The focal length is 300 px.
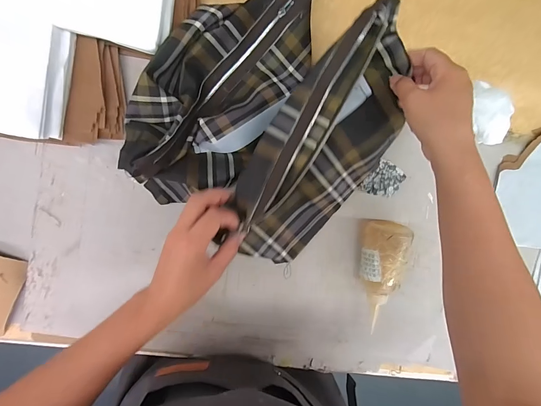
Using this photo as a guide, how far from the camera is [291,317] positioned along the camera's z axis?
459mm

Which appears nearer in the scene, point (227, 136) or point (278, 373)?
point (227, 136)

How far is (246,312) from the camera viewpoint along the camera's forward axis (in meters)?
0.460

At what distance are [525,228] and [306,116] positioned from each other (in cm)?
42.7

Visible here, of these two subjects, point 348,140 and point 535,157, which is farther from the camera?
point 535,157

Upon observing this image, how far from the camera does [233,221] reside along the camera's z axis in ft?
1.096

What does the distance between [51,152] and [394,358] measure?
59.6 centimetres

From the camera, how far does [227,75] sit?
1.301ft

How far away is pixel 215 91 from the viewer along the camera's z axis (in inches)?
15.67

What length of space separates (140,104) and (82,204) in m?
0.177

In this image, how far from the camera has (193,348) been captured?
18.42 inches

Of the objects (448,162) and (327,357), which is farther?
(327,357)

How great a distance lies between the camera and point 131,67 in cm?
41.1

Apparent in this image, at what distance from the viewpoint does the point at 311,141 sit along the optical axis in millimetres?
337

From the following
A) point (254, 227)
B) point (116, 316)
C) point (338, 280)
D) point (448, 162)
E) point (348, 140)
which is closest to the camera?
point (448, 162)

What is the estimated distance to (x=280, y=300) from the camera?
45.6 centimetres

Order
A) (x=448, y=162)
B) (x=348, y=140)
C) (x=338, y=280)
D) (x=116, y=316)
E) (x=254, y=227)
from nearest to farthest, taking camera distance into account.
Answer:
(x=448, y=162), (x=116, y=316), (x=348, y=140), (x=254, y=227), (x=338, y=280)

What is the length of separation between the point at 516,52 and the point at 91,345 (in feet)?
2.119

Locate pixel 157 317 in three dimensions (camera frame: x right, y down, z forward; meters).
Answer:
(-0.112, 0.114, 0.305)

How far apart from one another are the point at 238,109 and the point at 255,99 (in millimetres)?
24

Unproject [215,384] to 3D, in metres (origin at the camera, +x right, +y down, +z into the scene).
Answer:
(-0.070, 0.234, 0.395)

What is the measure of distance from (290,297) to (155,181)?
259 millimetres

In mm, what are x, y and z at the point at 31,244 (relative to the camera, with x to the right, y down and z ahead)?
(-336, 58, 437)
